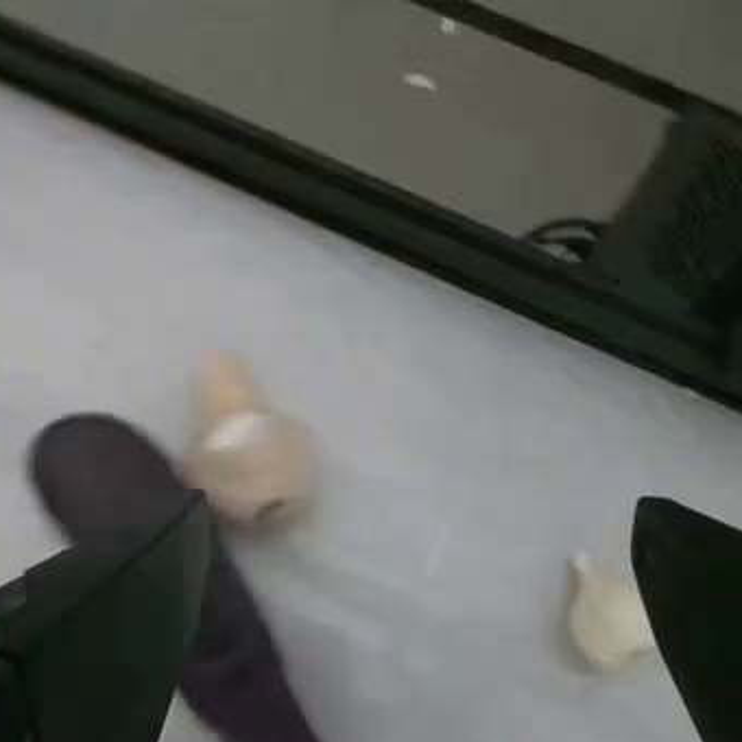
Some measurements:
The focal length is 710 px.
From the camera's view, to catch the large eggplant located at (112, 481) before it topples sideways into the bulb located at (243, 450), put the support on its left or right side?
Answer:
Right.
If a person looks straight into the lens, is the large eggplant located at (112, 481) on their right side relative to the bulb located at (243, 450)?
Answer:
Yes.
